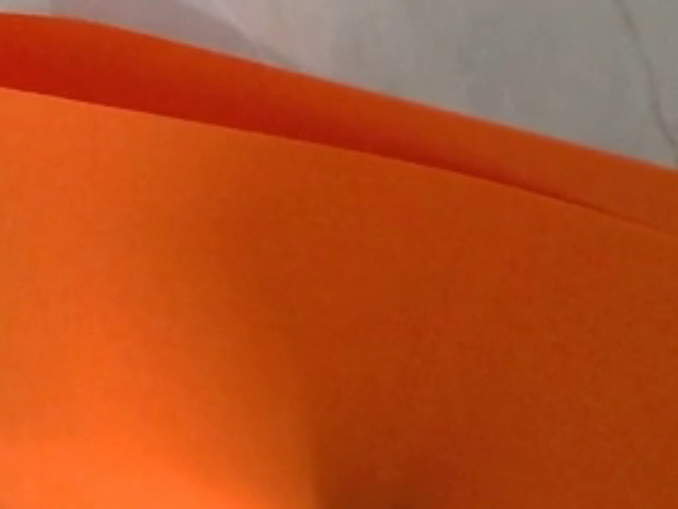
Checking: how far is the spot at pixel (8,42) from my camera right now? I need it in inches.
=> 3.6
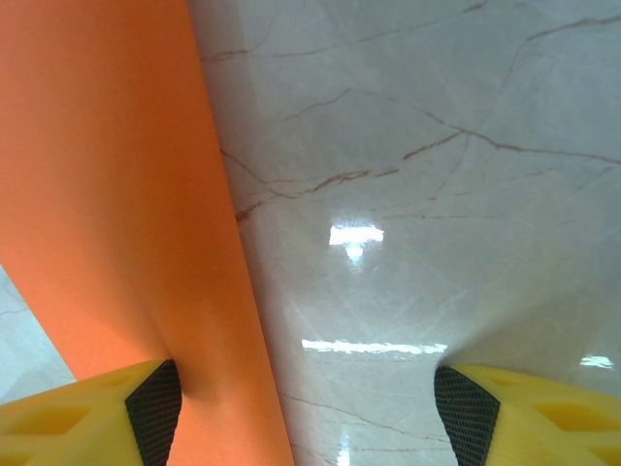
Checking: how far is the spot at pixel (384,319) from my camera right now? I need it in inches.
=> 3.4
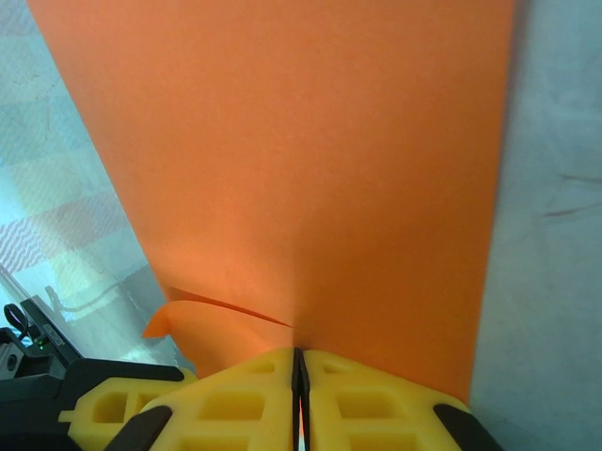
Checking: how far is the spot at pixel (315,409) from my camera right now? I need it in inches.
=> 2.4
